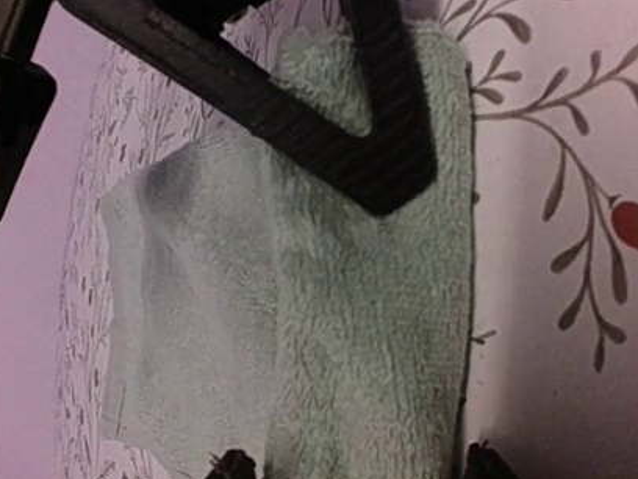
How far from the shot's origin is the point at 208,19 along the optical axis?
0.113m

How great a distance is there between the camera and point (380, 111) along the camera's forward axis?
0.316 feet

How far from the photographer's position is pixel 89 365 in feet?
1.314

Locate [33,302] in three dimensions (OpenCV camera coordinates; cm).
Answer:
(-32.9, 7.6, 55.4)

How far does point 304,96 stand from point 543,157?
4.8 cm

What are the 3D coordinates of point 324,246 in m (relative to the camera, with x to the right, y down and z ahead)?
(0.001, 0.001, 0.109)

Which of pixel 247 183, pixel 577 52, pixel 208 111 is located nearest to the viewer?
pixel 577 52

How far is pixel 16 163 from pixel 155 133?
0.639ft

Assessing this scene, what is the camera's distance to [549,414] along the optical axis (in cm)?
8.7

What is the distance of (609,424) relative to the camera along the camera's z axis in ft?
0.252

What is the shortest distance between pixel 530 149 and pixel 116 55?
0.500m

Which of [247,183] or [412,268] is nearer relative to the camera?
[412,268]

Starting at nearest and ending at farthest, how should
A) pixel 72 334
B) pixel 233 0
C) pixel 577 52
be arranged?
1. pixel 577 52
2. pixel 233 0
3. pixel 72 334

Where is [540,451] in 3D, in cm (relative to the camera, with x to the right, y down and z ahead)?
(4.0, 4.0, 8.7)

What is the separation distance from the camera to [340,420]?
0.323ft

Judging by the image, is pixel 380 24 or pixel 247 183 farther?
pixel 247 183

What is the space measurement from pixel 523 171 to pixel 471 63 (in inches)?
1.20

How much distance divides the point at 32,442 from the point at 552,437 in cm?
63.3

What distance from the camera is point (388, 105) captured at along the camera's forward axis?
0.315 feet

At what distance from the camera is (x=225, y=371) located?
6.63 inches

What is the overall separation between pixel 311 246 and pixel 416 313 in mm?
25

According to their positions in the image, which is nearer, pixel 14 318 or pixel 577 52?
pixel 577 52

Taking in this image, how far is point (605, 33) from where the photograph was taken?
8.4cm
